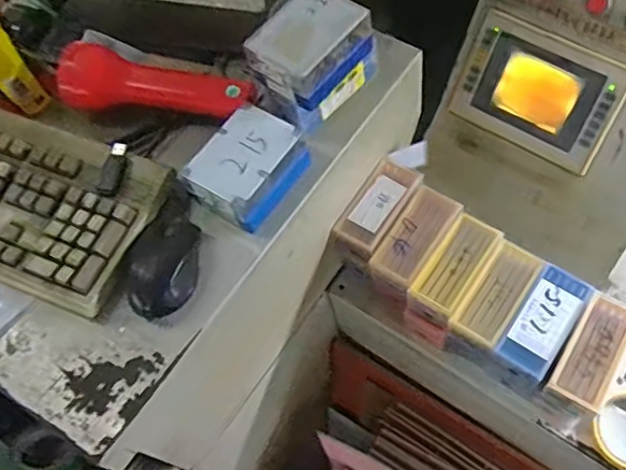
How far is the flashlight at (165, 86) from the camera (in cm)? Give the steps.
Opposite edges: (60, 55), (252, 103)
True span ≈ 21.6 cm
Apparent span = √((252 − 60)² + (103 − 55)²) = 198 px
Focal length ≈ 610 px
Depth = focal length × true span / apparent span = 610 × 21.6 / 198 = 66.5 cm
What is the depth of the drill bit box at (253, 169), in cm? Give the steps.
Opposite edges: (289, 122), (212, 209)
True span ≈ 11.9 cm
Apparent span = √((289 − 212)² + (209 − 122)²) = 116 px
Depth = focal length × true span / apparent span = 610 × 11.9 / 116 = 62.6 cm
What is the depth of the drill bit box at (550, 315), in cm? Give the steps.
Opposite edges: (571, 274), (516, 370)
True span ≈ 12.2 cm
Apparent span = √((571 − 516)² + (370 − 274)²) = 111 px
Depth = focal length × true span / apparent span = 610 × 12.2 / 111 = 67.0 cm
